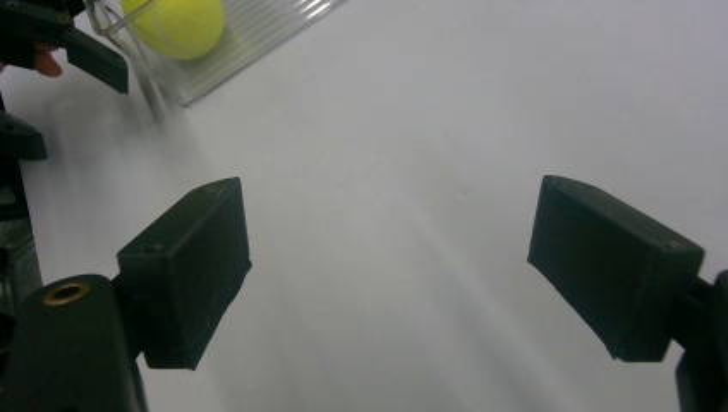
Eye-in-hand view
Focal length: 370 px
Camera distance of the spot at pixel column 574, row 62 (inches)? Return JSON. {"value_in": 8.4}
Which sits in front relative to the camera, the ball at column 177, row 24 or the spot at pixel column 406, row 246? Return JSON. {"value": "spot at pixel column 406, row 246"}
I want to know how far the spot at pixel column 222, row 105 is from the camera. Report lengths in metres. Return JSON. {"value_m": 0.274}
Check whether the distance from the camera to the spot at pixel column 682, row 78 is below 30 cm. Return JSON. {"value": true}
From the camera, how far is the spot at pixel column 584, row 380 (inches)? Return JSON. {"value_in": 5.9}
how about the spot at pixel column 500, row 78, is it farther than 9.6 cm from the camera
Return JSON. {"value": true}
